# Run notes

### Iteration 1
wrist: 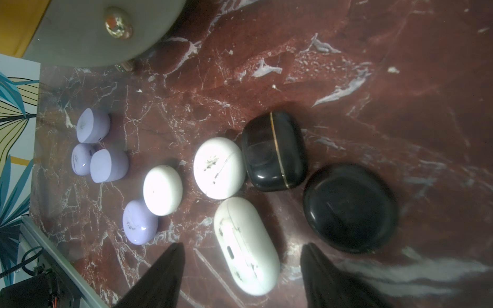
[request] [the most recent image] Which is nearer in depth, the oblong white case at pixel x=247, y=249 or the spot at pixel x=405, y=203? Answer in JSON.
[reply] {"result": "spot at pixel x=405, y=203"}
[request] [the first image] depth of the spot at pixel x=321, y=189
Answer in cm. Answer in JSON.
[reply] {"result_cm": 10.9}

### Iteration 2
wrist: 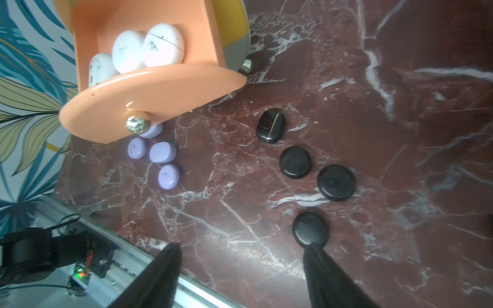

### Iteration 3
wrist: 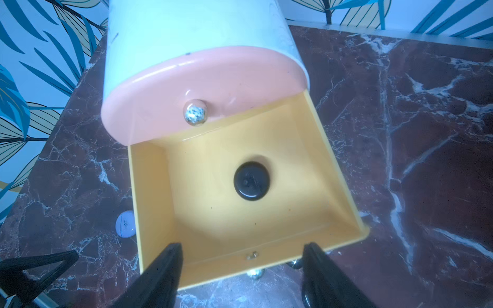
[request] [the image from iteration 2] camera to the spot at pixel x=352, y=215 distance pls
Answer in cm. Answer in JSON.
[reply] {"result_cm": 25.7}
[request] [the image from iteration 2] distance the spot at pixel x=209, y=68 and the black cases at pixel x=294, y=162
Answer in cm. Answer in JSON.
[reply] {"result_cm": 18.6}

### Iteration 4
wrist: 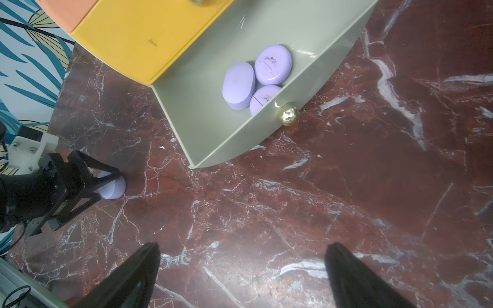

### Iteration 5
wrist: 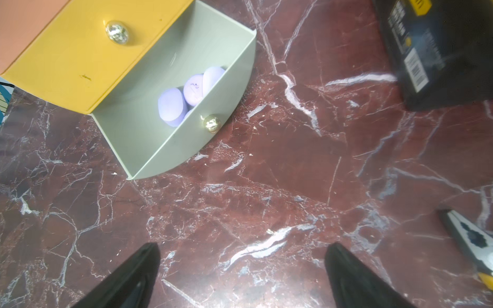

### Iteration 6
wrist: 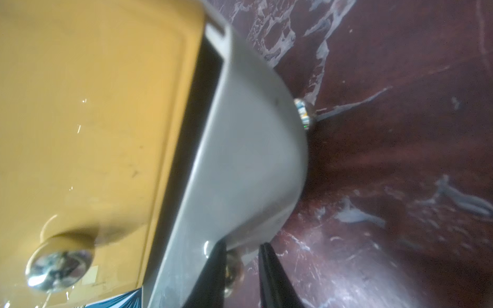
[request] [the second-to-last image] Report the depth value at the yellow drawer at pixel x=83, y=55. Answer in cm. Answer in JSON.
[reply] {"result_cm": 19.0}
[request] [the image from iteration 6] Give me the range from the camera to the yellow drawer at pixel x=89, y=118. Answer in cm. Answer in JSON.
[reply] {"result_cm": 5.4}
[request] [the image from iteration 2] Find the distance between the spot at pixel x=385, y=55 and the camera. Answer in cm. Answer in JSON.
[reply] {"result_cm": 27.5}
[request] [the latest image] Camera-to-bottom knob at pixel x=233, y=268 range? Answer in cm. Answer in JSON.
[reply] {"result_cm": 9.1}
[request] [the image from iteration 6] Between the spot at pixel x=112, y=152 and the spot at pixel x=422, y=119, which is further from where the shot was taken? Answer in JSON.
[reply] {"result": "spot at pixel x=422, y=119"}
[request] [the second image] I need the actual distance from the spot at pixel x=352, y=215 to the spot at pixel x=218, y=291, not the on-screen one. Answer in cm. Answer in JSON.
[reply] {"result_cm": 24.7}
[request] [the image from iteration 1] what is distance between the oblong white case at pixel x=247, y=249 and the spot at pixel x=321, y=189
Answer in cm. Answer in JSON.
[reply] {"result_cm": 6.6}
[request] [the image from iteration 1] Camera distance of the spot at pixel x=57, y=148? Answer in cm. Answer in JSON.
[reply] {"result_cm": 37.3}
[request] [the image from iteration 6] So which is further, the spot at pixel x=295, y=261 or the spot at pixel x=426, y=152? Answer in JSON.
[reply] {"result": "spot at pixel x=295, y=261"}
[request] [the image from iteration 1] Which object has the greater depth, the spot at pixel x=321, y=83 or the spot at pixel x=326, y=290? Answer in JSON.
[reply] {"result": "spot at pixel x=321, y=83"}
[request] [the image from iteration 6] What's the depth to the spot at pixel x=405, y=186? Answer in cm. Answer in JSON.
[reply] {"result_cm": 8.8}
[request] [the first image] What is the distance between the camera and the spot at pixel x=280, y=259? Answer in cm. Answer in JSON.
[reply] {"result_cm": 14.2}
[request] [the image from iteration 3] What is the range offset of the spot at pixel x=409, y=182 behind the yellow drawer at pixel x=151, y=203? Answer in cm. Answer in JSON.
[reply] {"result_cm": 9.2}
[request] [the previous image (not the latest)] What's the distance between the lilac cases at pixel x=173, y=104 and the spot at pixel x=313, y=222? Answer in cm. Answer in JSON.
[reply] {"result_cm": 24.9}
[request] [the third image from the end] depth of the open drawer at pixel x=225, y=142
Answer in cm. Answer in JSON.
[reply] {"result_cm": 17.1}
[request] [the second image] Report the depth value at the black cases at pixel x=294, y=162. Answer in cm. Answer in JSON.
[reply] {"result_cm": 27.7}
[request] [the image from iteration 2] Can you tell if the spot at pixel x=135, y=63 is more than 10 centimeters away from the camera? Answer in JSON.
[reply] {"result": true}
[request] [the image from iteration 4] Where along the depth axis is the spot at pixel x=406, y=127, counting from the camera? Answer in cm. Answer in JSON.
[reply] {"result_cm": 19.9}
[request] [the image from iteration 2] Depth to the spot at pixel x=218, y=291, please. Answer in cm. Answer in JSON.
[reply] {"result_cm": 30.6}
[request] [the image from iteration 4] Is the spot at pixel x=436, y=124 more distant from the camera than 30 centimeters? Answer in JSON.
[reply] {"result": false}
